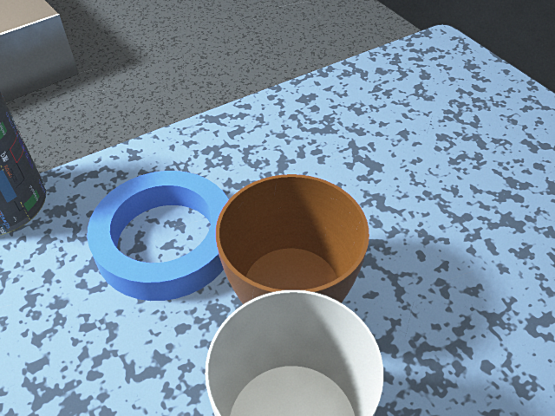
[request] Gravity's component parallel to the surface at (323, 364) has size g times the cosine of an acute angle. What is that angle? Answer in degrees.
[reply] 4°
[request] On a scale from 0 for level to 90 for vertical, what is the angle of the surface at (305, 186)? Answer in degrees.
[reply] 86°
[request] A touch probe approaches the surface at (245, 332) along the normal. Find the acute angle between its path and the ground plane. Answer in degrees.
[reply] 2°
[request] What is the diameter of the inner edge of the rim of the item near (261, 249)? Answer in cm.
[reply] 9.1 centimeters
